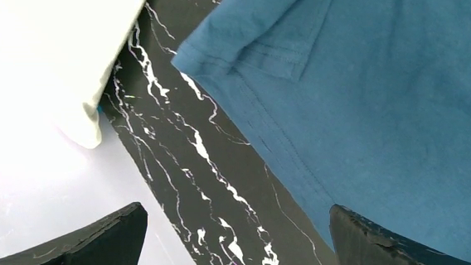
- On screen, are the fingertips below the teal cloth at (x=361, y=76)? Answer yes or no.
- yes
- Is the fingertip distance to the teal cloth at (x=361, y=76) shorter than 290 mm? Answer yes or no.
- yes
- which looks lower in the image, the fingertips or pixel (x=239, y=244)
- pixel (x=239, y=244)
